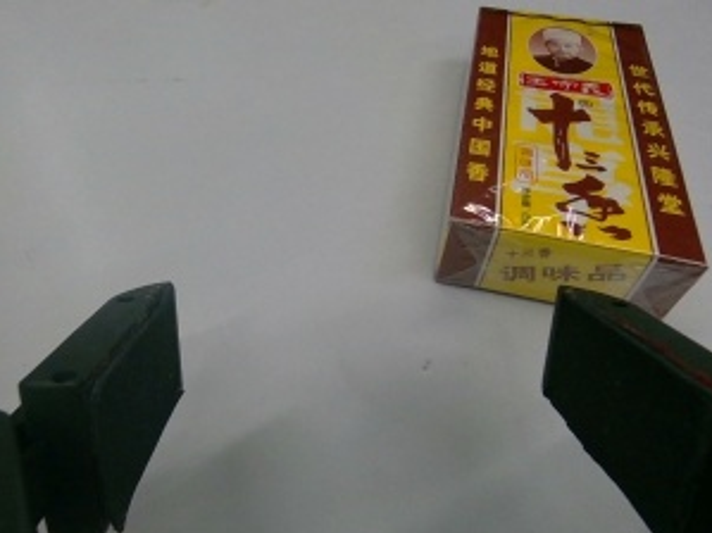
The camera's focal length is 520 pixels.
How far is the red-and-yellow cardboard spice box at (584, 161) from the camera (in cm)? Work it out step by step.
Physical size ~ 5.7 cm
Endpoints: (459, 146), (681, 174)
Size in pixels = sqrt((681 - 459)**2 + (174 - 146)**2) = 224 px
Depth = focal length * physical size / size in pixels = 520 * 5.7 / 224 = 13.2 cm
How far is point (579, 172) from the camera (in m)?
0.134
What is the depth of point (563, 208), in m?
0.126
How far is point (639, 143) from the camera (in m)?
0.141
